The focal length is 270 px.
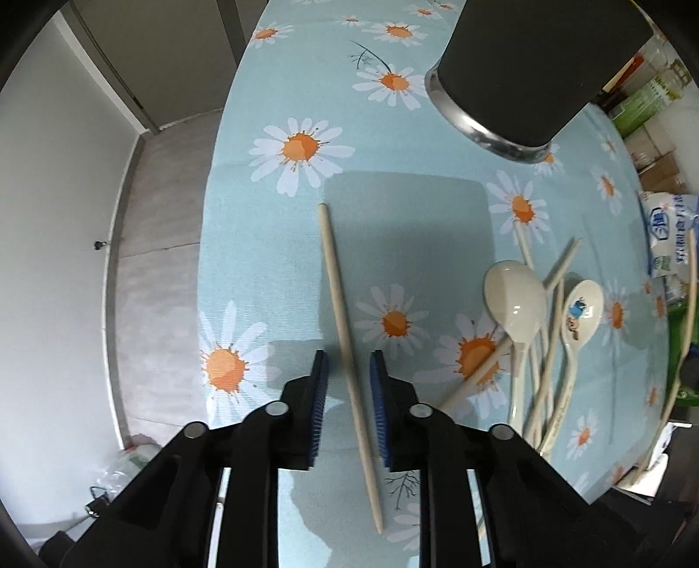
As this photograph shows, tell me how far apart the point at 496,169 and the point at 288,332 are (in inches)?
6.56

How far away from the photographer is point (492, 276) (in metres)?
0.137

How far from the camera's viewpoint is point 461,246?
14.0 cm

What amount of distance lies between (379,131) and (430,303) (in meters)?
0.111

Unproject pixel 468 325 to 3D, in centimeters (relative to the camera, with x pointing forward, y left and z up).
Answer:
(13.4, -6.3, -1.8)

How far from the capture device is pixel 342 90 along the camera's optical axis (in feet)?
0.504

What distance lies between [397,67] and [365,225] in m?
0.154

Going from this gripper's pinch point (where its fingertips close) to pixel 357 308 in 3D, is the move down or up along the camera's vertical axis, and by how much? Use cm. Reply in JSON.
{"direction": "up", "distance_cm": 2.7}

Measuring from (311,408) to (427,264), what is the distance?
93 mm

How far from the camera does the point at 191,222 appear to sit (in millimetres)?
1036

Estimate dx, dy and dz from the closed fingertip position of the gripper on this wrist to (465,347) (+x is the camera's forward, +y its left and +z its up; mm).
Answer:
(2, -61, 5)

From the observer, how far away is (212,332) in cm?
12.7

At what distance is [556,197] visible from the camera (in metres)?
0.152

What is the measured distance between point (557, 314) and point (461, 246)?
0.080 meters

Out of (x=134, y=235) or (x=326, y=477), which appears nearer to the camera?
(x=326, y=477)

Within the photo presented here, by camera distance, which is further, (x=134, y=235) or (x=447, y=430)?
(x=134, y=235)

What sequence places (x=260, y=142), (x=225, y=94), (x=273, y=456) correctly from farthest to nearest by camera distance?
(x=225, y=94) → (x=260, y=142) → (x=273, y=456)

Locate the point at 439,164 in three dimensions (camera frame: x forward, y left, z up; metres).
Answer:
(0.148, -0.055, 0.079)

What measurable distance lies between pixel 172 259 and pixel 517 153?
1.259 m

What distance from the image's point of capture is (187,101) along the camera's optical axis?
0.957 meters

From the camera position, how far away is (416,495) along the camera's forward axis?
11.9 centimetres

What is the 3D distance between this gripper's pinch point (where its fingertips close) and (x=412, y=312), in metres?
0.040

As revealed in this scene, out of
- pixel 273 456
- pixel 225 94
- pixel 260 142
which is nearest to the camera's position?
pixel 273 456

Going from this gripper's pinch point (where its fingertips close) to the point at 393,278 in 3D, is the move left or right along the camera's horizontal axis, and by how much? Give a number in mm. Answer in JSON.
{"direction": "right", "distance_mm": 22}

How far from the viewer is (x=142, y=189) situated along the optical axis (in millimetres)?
1040

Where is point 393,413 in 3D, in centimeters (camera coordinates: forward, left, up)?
(7.9, -1.4, -3.9)

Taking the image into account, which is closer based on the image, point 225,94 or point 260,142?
point 260,142
